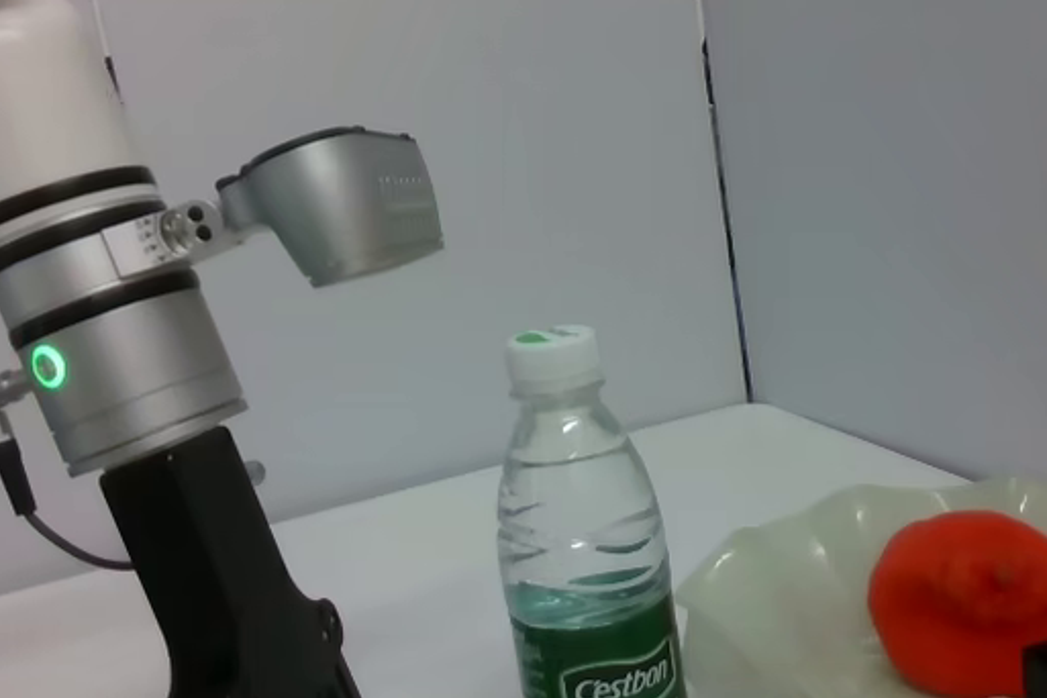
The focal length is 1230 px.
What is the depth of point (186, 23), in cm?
78.9
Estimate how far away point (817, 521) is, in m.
0.563
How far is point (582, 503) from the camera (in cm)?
42.2
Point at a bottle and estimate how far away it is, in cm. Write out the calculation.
Location: (582, 539)
Endpoints: (505, 588), (669, 565)
Apparent size = √((669 − 505)² + (588 − 565)²) = 166 px
Real size ≈ 5.8 cm
Depth = focal length × real size / apparent size = 1230 × 5.8 / 166 = 43.0 cm
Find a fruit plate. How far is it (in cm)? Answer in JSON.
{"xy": [782, 645], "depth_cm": 52.5}
